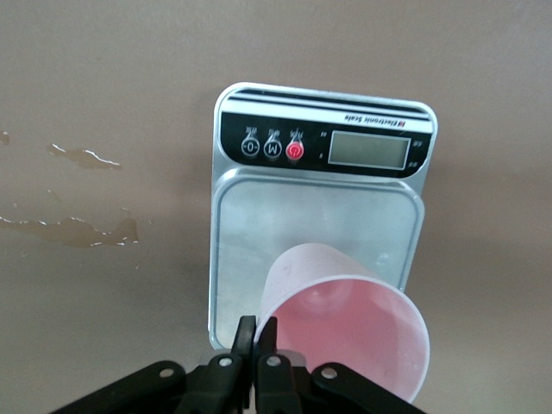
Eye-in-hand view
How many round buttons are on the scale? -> There are three round buttons on the scale.
Where along the depth axis is point (223, 223), counting from the camera? -> Roughly 22.1 cm
Please report the distance between the lens and the pink cup near (344, 331). -> Roughly 21.4 cm
Given point (539, 180) and the grey scale near (315, 220), return the one farther from the camera. -> Point (539, 180)
Pick the farther one: point (143, 312) or point (500, 38). -> Point (143, 312)
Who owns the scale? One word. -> Unknown
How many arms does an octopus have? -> An octopus has eight arms.
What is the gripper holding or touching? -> A pink cup, by its rim
